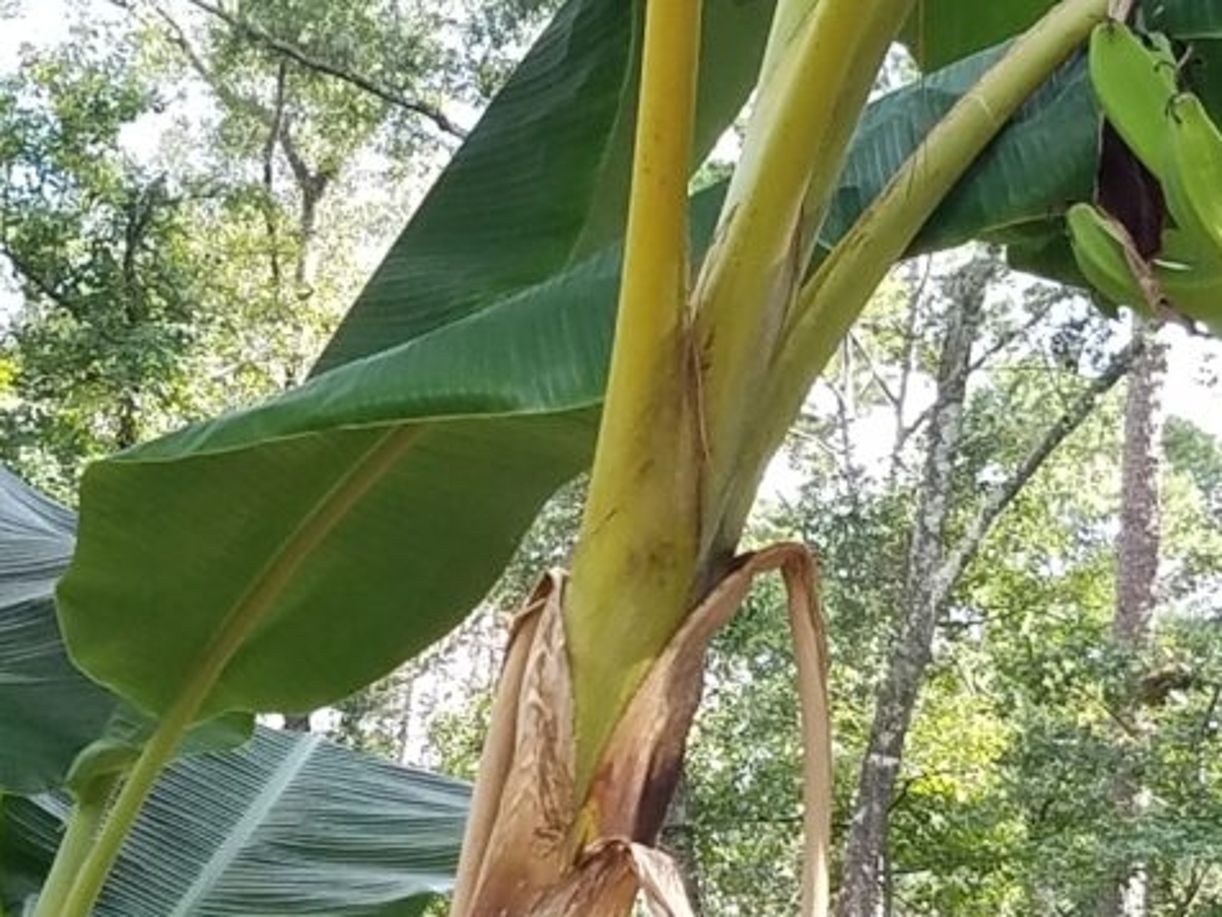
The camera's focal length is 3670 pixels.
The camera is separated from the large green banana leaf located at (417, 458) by 9 ft.
